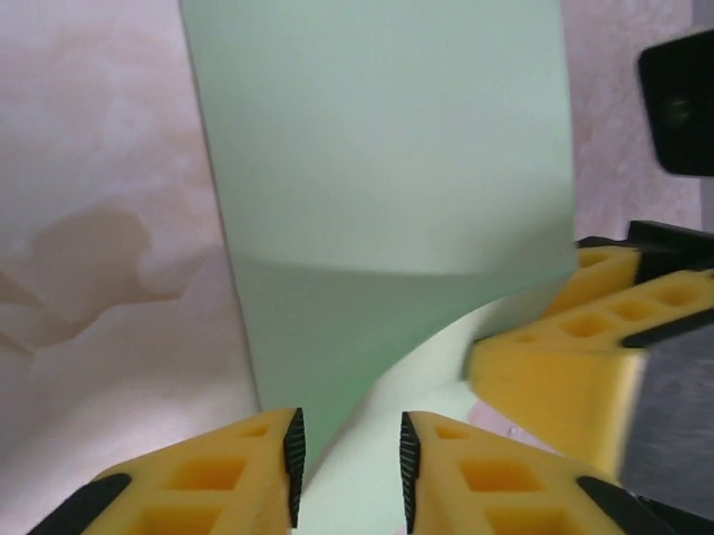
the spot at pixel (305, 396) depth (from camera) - 13.8 cm
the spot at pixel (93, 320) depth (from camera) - 10.3 cm
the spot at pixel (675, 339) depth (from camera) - 9.3 cm
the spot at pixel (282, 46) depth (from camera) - 13.0 cm
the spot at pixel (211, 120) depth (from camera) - 12.1 cm
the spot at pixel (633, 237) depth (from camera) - 16.0 cm
